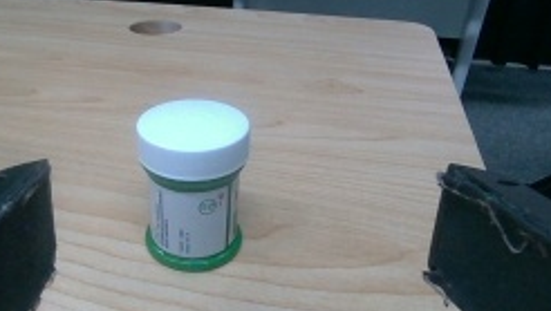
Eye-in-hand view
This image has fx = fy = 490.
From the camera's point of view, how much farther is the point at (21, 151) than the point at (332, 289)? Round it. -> approximately 6 cm
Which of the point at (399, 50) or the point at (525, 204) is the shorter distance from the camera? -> the point at (525, 204)
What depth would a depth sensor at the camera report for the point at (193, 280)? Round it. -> approximately 17 cm
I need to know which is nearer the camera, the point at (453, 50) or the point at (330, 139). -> the point at (330, 139)
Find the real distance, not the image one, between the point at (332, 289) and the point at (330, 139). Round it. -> approximately 11 cm
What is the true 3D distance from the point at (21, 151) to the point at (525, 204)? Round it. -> approximately 23 cm
